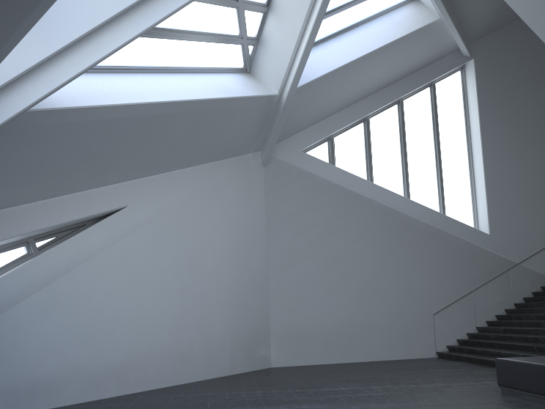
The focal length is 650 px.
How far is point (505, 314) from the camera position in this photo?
1980 centimetres

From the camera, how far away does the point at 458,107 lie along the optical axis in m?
22.1

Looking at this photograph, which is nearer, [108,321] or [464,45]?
[108,321]

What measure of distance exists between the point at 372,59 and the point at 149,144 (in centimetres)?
826

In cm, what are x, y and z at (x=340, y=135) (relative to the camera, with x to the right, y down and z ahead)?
(211, -211, 2025)

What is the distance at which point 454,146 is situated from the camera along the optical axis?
21749 mm

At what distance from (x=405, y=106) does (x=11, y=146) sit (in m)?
14.5

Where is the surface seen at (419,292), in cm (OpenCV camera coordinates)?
(439, 265, 1959)

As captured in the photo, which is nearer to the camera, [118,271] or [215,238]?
[118,271]

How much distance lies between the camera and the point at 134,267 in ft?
41.7

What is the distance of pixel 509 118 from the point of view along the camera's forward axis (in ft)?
72.2

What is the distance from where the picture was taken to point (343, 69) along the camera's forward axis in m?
18.0

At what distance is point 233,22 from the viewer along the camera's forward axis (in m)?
14.8

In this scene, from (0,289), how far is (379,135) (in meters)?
13.8

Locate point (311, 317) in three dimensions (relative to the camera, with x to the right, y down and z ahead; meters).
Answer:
(1.10, 3.15, 18.18)

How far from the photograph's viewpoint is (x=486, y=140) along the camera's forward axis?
2149 centimetres

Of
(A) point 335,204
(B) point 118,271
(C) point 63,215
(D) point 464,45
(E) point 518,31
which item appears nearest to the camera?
(C) point 63,215

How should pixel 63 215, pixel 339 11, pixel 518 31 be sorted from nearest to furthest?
pixel 63 215 → pixel 339 11 → pixel 518 31

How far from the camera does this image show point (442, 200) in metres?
21.1

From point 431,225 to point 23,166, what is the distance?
13422mm

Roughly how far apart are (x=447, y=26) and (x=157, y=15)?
12558 mm

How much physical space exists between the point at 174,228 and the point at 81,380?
4.13 metres

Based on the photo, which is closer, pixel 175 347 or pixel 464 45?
pixel 175 347
